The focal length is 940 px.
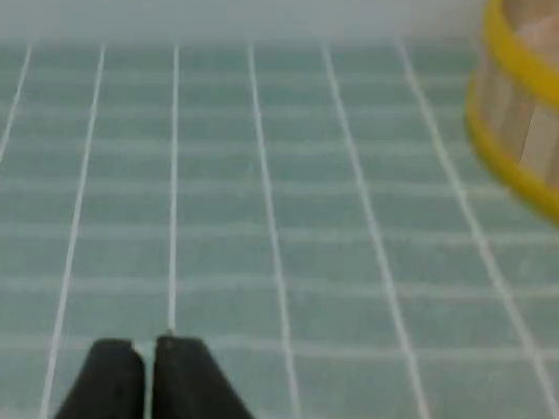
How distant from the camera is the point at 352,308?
0.414 meters

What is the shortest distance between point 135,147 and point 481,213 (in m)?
0.178

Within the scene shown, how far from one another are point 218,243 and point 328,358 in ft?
0.275

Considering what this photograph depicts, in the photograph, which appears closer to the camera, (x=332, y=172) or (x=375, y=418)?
(x=375, y=418)

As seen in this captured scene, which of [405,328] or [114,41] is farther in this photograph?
[114,41]

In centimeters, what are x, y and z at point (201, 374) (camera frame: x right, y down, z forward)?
(-0.8, 1.8, 10.3)

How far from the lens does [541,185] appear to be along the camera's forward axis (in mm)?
478

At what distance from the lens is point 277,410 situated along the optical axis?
364 millimetres

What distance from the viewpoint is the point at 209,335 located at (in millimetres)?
393

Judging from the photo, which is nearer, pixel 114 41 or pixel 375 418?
pixel 375 418

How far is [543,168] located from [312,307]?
0.140m

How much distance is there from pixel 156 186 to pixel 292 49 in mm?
176

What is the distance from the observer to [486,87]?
1.664 ft

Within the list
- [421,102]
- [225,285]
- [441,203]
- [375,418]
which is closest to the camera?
[375,418]

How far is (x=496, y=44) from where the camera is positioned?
485 mm

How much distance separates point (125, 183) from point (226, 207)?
2.12 inches

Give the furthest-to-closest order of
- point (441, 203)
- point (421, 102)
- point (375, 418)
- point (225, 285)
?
point (421, 102) > point (441, 203) > point (225, 285) > point (375, 418)

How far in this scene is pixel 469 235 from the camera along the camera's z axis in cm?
46.4

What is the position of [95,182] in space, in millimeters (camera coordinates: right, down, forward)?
(-93, -14, 475)

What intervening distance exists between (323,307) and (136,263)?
0.086 meters

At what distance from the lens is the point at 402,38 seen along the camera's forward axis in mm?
635

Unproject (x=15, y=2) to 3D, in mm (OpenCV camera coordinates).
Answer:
(-169, -134, 588)

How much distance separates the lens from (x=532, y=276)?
0.443 metres
